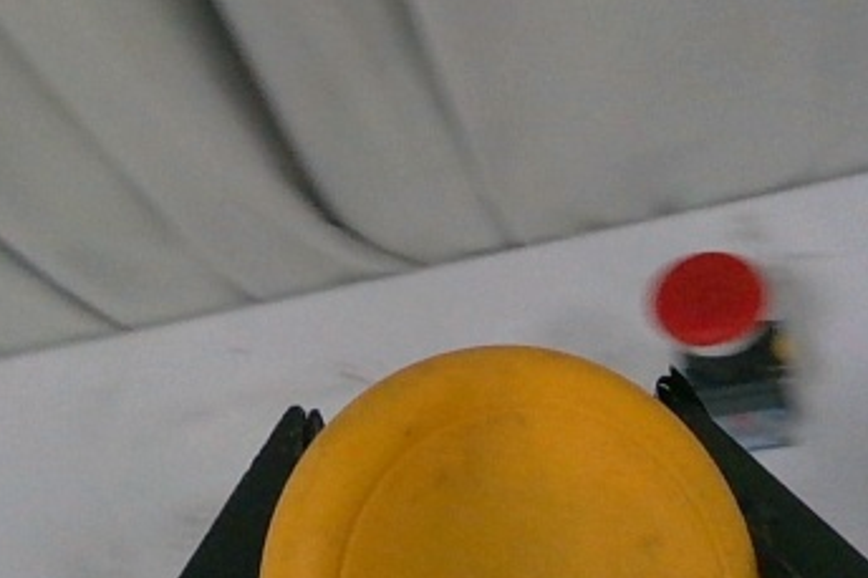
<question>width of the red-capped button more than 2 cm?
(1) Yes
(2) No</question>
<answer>1</answer>
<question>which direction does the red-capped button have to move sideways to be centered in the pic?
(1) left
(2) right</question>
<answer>1</answer>
